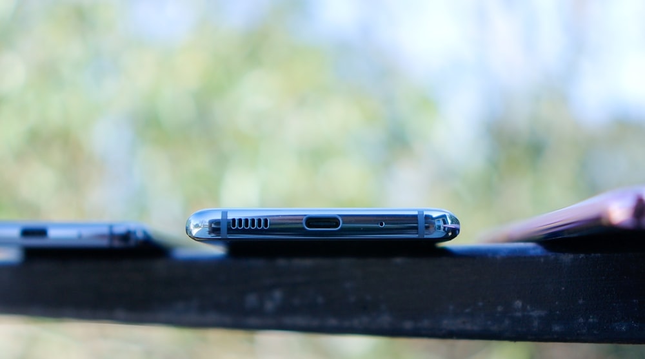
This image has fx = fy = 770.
the usb-c charging port at 322,222 observed depth: 7.7 in
